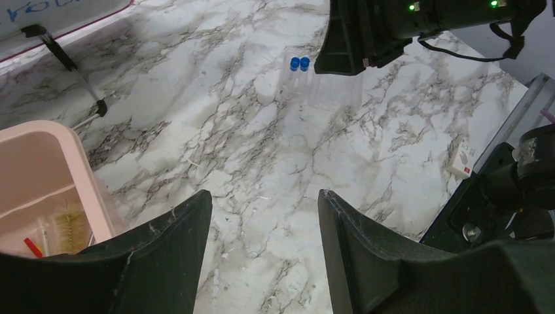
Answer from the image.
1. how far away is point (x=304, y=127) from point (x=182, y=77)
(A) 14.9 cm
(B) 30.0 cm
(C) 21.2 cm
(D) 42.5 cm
C
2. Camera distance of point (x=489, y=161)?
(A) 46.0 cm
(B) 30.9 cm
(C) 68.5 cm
A
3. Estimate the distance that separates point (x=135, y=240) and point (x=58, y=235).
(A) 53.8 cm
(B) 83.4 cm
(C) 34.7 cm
C
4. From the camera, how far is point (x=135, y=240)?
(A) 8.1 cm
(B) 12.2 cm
A
